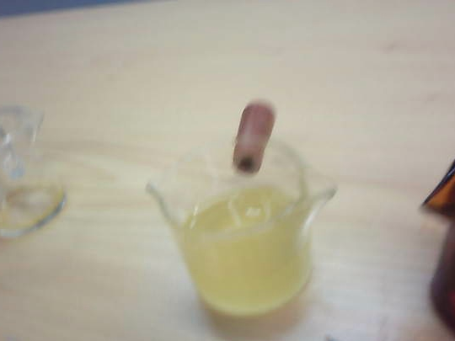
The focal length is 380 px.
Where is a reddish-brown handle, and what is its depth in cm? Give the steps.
Location: (258, 117)
Edge pixels: (238, 133), (267, 140)
Apparent size = √((267 - 238)² + (140 - 133)²) = 30 px
Physical size ≈ 1.5 cm
Distance = focal length × physical size / apparent size = 380 × 1.5 / 30 = 19.0 cm
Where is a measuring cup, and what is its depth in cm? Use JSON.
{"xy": [241, 254], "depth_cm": 15.4}
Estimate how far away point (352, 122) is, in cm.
25.6
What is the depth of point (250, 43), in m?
0.38
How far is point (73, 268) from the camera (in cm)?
21.1
